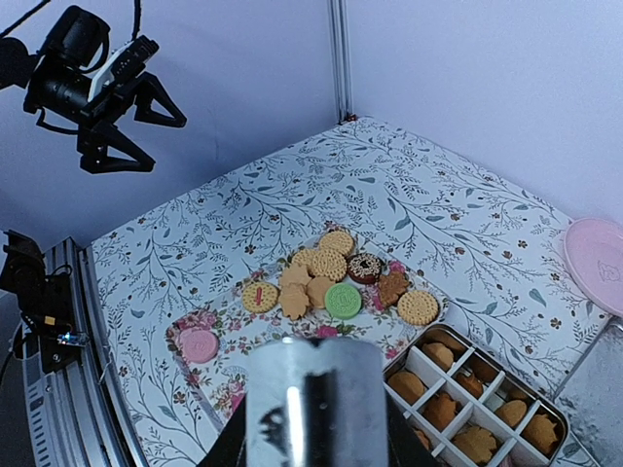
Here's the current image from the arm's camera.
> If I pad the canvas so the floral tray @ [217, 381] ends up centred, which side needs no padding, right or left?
Right
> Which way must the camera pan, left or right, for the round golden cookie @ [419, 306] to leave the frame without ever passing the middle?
Left
